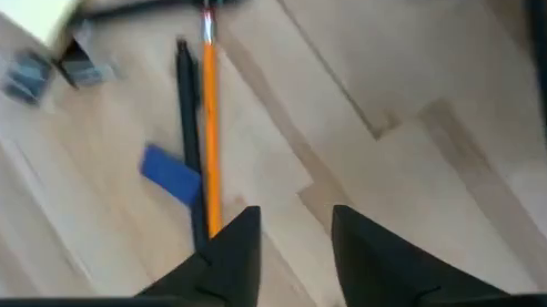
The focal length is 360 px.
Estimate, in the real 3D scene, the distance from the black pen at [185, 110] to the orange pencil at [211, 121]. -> 2 cm.
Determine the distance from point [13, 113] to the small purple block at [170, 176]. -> 13 cm.
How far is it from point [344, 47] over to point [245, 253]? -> 17 cm.
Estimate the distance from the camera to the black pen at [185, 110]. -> 23 cm.
